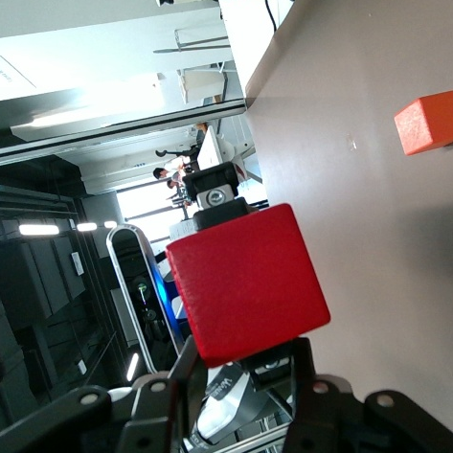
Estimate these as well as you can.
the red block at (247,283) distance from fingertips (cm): 3.5
